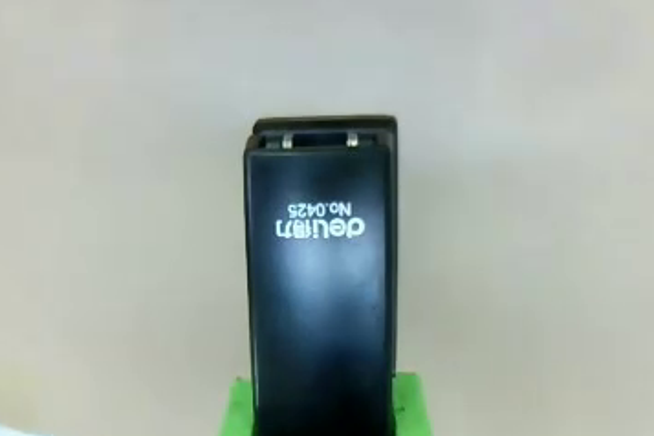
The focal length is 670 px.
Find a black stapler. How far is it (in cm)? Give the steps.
Position in the image: (323, 288)
Endpoints: (252, 378), (393, 378)
Span in pixels = 393 - 252 = 141 px
Actual span ≈ 2.7 cm
Depth = focal length * actual span / span in pixels = 670 * 2.7 / 141 = 12.8 cm
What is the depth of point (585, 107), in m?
0.302
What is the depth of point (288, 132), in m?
0.122
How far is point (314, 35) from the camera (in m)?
0.303
